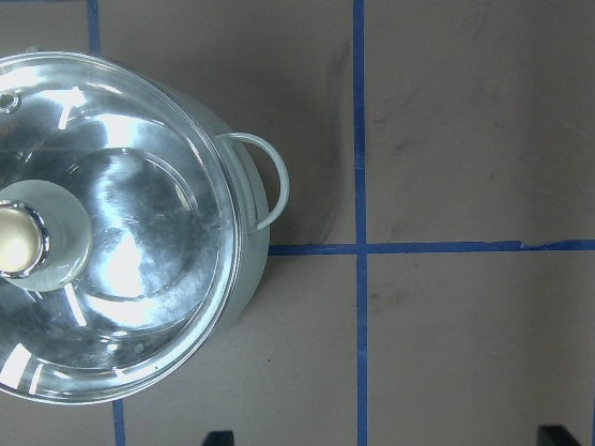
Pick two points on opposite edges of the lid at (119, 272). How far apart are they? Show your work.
Physical span ≈ 22.7 cm
Opposite edges: (119, 66), (119, 396)
Apparent span = 396 − 66 = 330 px
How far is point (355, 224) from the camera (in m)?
0.474
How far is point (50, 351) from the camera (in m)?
0.368
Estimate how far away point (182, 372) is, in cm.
49.0
